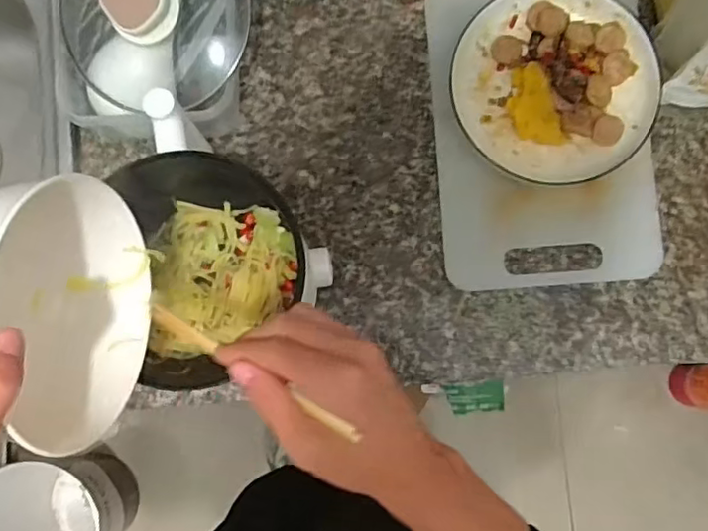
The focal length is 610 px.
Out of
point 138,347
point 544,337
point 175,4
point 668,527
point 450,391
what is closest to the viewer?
point 138,347

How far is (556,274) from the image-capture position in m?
0.563

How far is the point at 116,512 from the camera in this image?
3.815 feet

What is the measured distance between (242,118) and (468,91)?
213 mm

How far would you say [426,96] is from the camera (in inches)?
23.24

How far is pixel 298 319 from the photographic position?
1.147ft

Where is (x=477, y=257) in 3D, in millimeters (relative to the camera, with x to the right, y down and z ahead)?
(116, -8, 568)

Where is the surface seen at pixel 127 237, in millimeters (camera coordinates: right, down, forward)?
(-149, -18, 408)

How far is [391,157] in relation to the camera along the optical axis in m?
0.581

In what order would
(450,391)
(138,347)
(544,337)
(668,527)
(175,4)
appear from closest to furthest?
(138,347)
(175,4)
(544,337)
(450,391)
(668,527)

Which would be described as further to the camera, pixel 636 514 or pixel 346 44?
pixel 636 514

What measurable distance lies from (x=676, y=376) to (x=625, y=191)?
39.34 inches

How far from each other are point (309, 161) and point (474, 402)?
0.714 metres

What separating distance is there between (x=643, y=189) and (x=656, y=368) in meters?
1.027

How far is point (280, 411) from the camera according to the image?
0.326 metres

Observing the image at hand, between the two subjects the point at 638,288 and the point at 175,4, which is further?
the point at 638,288

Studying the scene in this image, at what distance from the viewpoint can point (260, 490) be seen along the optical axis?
2.755ft

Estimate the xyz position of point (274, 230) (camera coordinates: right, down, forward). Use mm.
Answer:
(-66, -29, 508)

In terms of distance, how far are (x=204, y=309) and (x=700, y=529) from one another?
57.86 inches

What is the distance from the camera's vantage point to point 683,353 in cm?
55.2

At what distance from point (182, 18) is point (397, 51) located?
0.198 metres

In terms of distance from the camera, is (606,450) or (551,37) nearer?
(551,37)

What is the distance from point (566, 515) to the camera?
1.359m
